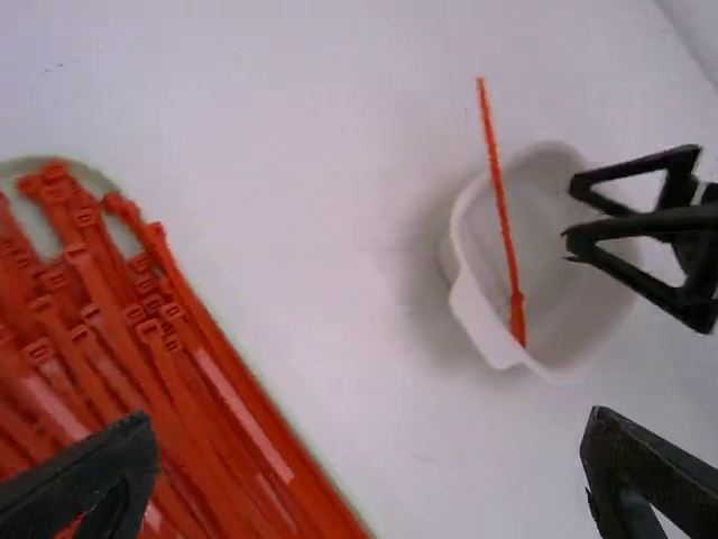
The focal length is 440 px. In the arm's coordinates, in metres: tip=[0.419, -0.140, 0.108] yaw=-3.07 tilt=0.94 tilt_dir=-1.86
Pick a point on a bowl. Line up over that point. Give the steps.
Bowl: pixel (477, 309)
Spot straight below the gripper: (251, 446)
Error right in the image ≈ 0.119 m
Error up in the image ≈ 0.075 m
Image right, in the arm's axes = (cos(yaw), sin(yaw)) = (cos(-3.07), sin(-3.07)) = (-0.997, -0.072)
Image up, in the arm's axes = (-sin(yaw), cos(yaw)) = (0.072, -0.997)
Move = error right × image right + error up × image up = 0.119 × (-0.997, -0.072) + 0.075 × (0.072, -0.997) = (-0.113, -0.083) m
New position = tip + move = (0.419, -0.140) + (-0.113, -0.083) = (0.306, -0.223) m
Length of the move = √((-0.113)² + (-0.083)²) = 0.140 m
Lined up before moving (within 0.02 m)? 0.140 ≥ 0.02, so no
